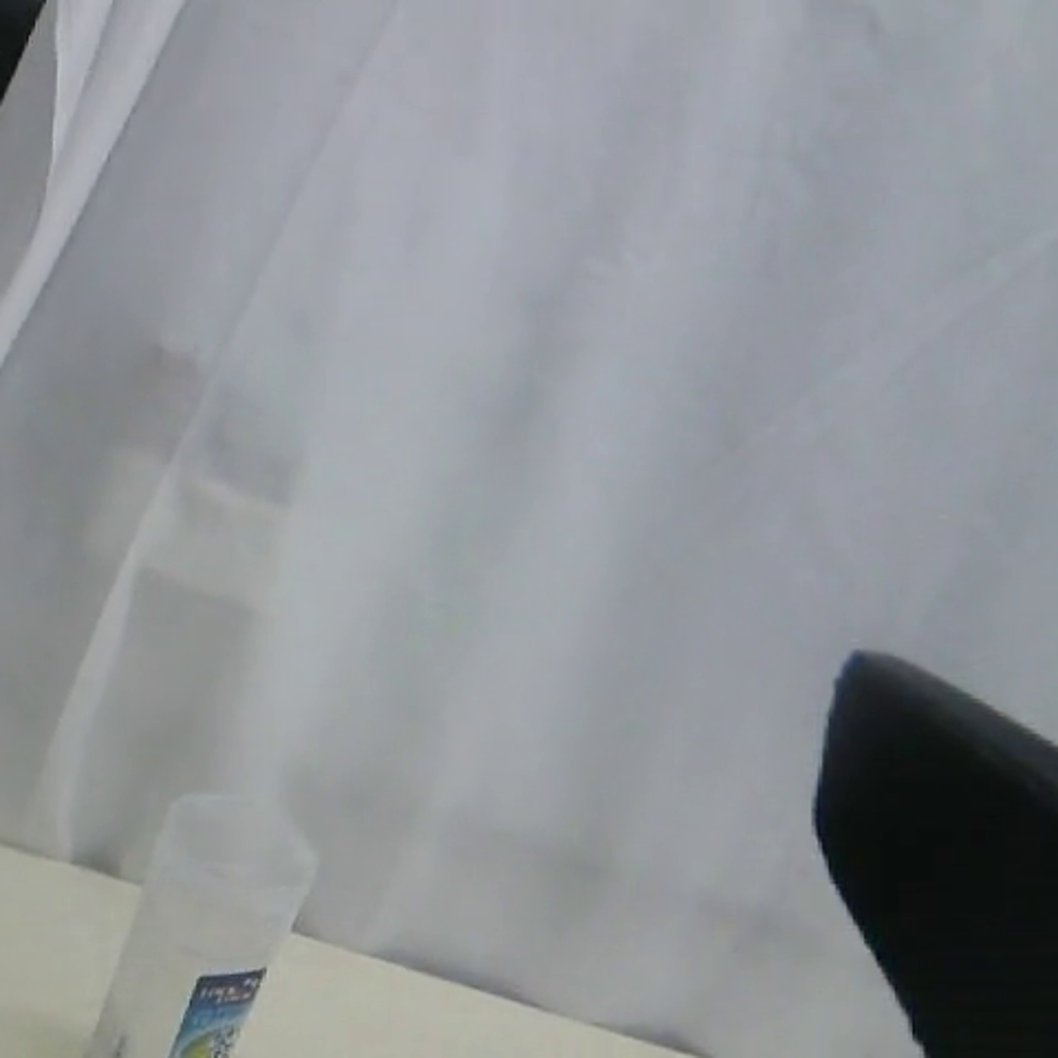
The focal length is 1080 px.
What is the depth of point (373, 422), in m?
0.69
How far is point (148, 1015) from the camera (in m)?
0.54
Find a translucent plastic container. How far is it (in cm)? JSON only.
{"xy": [232, 871], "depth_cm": 53.8}
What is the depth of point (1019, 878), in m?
0.08
